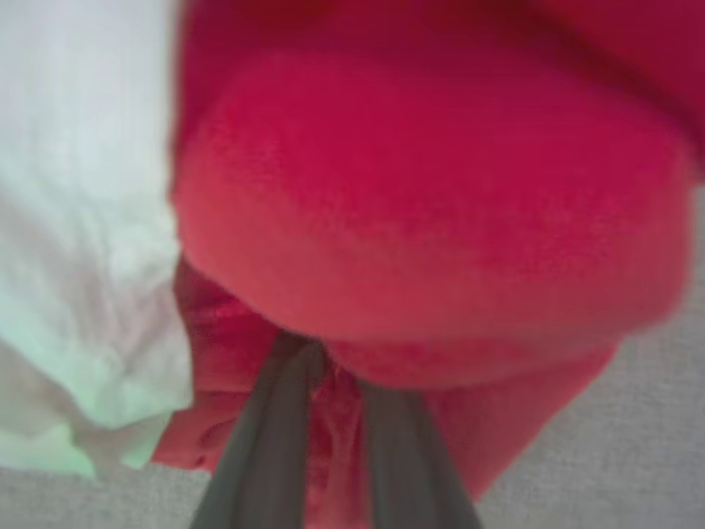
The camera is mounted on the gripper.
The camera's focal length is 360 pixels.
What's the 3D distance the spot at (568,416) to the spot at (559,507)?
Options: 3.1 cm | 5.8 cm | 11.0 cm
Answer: 3.1 cm
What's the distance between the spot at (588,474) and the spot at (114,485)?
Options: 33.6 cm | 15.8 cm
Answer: 15.8 cm
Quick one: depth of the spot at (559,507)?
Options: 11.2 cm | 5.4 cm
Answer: 11.2 cm
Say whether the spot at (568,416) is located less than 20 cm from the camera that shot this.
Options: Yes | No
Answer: Yes
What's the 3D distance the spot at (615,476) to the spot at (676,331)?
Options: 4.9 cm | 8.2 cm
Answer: 4.9 cm
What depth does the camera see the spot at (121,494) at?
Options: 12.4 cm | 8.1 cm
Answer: 12.4 cm
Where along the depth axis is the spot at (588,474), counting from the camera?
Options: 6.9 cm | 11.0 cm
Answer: 11.0 cm
